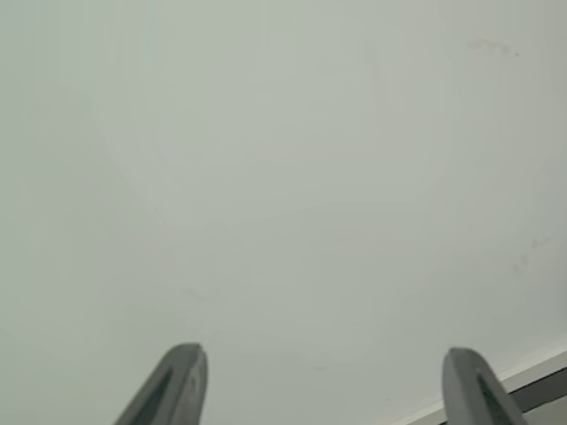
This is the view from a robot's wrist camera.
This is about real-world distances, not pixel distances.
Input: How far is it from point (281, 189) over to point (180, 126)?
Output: 12.3cm
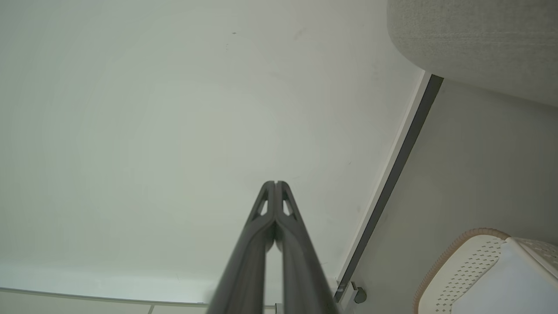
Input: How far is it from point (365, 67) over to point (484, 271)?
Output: 54.1cm
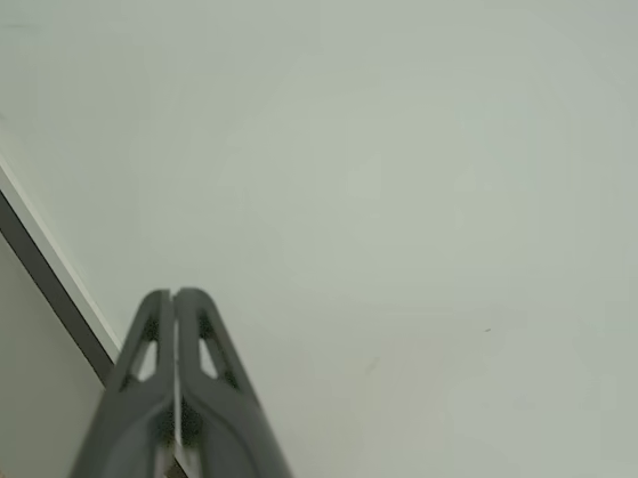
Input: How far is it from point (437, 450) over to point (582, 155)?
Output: 50.7cm
